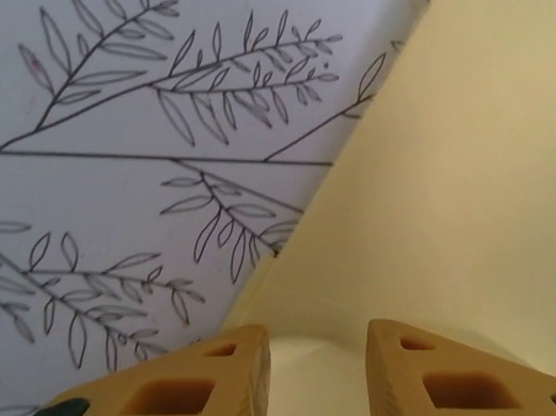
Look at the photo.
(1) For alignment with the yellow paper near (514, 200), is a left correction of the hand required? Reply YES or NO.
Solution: NO.
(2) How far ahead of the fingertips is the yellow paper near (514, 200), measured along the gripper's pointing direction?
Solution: Approx. 26 millimeters.
